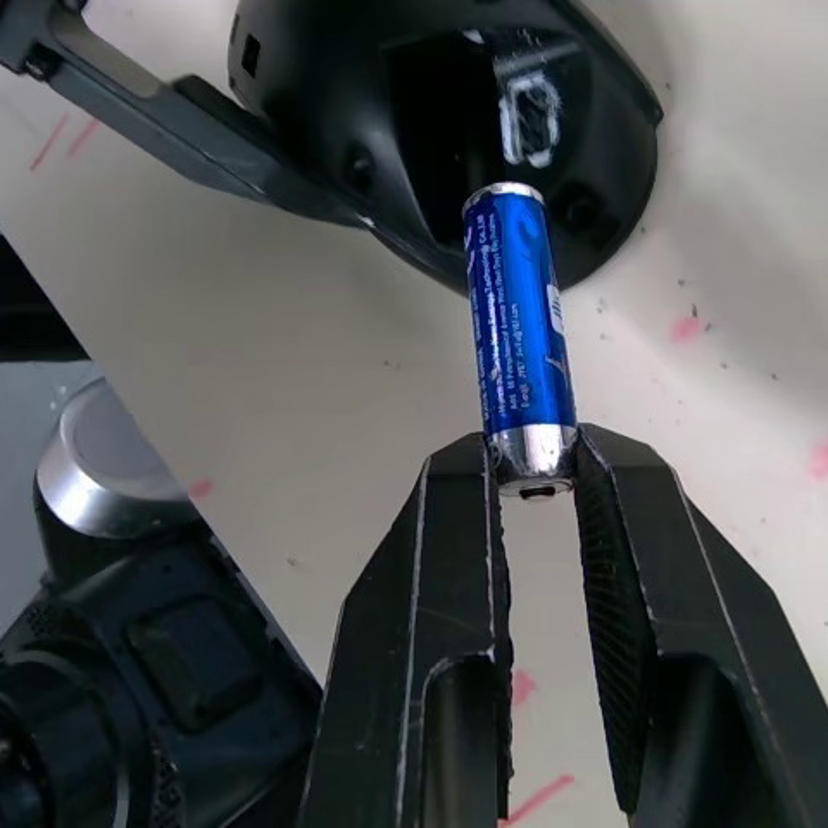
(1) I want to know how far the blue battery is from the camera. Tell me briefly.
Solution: Its depth is about 97 millimeters.
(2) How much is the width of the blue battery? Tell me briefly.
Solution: roughly 13 millimeters
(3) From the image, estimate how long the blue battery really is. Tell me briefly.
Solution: Somewhere around 47 millimeters.
